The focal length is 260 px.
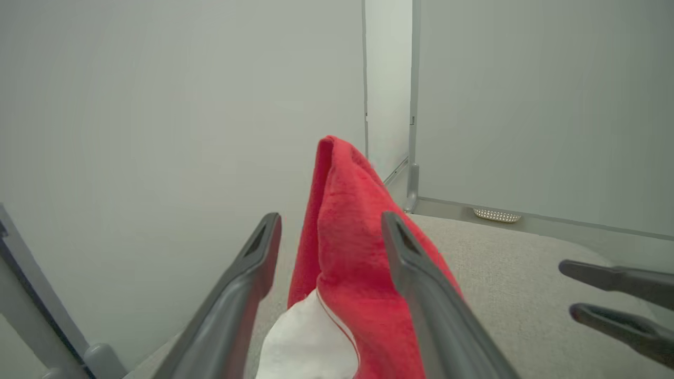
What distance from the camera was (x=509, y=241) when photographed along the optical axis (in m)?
0.445

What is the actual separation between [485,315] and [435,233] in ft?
0.576

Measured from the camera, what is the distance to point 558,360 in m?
0.246

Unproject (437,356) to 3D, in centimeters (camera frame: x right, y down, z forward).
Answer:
(2.4, 3.7, 6.1)

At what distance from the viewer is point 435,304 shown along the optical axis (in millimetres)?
69

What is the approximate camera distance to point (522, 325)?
0.934 ft

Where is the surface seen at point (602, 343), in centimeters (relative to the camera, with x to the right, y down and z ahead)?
(29.5, 15.8, 26.4)

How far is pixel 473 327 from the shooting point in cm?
6.2

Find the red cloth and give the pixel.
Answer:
(342, 231)

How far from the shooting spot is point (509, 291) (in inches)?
13.25

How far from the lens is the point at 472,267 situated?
1.252ft

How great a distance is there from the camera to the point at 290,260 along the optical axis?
42.6cm
